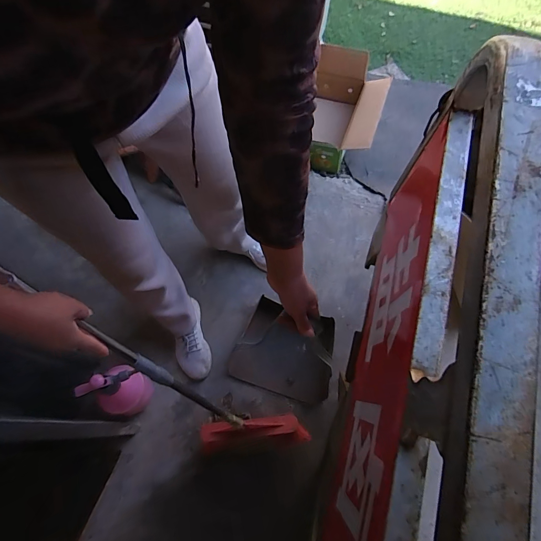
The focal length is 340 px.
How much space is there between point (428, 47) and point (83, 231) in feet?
6.280

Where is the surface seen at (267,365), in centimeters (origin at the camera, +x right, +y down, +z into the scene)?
(-0.9, 30.7, 109.9)

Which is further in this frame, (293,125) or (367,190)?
(367,190)

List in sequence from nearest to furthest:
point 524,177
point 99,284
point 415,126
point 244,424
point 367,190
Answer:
1. point 524,177
2. point 244,424
3. point 99,284
4. point 367,190
5. point 415,126

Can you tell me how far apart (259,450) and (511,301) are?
0.949m

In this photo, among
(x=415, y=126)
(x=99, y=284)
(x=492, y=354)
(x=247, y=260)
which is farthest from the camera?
(x=415, y=126)

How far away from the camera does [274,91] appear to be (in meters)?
0.310

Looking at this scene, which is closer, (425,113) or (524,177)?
(524,177)

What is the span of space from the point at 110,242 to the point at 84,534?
2.921ft

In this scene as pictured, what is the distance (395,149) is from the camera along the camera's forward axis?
150.0cm

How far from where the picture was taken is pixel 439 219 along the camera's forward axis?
40.3cm

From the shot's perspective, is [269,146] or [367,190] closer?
[269,146]

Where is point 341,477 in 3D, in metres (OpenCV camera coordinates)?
(0.106, 0.311, 0.512)

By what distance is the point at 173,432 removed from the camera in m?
1.053

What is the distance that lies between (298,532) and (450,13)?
2479 millimetres

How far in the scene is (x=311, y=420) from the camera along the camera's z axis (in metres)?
1.040

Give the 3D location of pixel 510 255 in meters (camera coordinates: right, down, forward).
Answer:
(0.175, -0.011, 0.249)

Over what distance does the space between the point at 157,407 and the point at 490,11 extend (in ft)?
8.333

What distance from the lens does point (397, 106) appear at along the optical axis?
1684mm

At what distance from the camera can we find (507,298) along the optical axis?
0.238 meters

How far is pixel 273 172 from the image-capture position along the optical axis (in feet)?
1.292

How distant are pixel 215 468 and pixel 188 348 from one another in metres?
0.357

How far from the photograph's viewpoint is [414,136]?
1.529 metres
